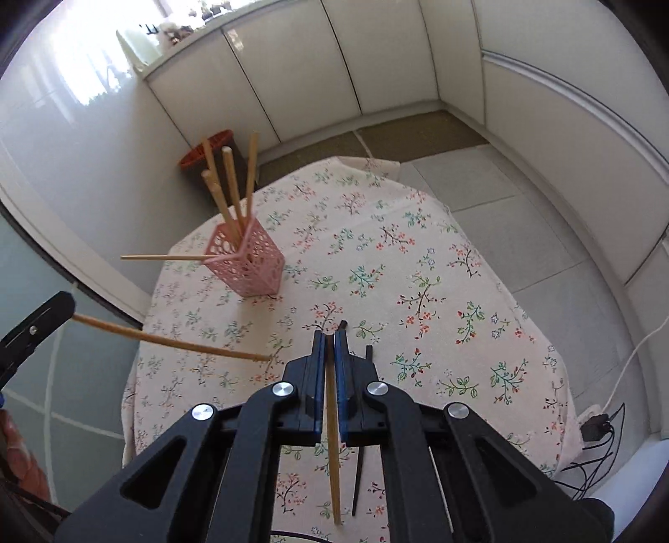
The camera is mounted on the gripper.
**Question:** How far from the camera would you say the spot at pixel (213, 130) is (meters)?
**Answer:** Roughly 0.963 m from the viewpoint.

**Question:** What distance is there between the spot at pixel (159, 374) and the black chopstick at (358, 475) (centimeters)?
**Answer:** 36.4 cm or so.

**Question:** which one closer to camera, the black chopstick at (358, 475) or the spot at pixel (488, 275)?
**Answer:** The black chopstick at (358, 475), it seems.

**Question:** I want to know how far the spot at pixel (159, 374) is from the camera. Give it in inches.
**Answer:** Somewhere near 14.1 in.

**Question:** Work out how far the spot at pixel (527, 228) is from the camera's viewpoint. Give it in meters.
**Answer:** Maybe 0.564 m.

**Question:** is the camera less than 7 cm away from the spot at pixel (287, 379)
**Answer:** no

